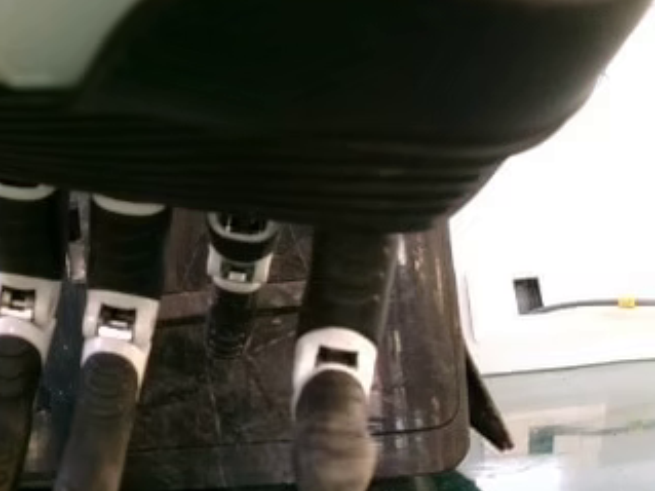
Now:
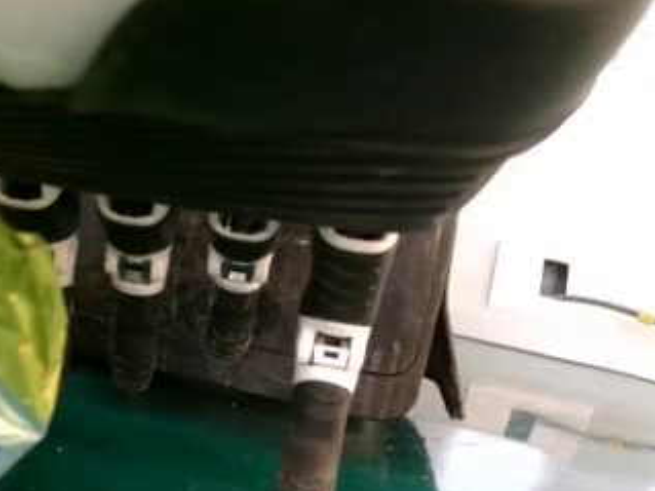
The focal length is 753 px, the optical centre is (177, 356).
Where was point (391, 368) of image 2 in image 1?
[435, 421]
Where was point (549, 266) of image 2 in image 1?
[519, 285]
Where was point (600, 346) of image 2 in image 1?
[591, 343]
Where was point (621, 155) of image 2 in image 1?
[553, 159]
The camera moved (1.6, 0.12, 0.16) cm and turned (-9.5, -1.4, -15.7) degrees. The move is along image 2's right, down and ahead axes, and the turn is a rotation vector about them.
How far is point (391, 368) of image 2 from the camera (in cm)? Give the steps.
Match in image 1: (435, 421)
Lens distortion: too large to triangulate
Depth by eye ≈ 19.9 cm
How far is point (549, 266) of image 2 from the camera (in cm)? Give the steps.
Match in image 1: (519, 285)
Lens distortion: too large to triangulate
Depth by eye ≈ 64.4 cm
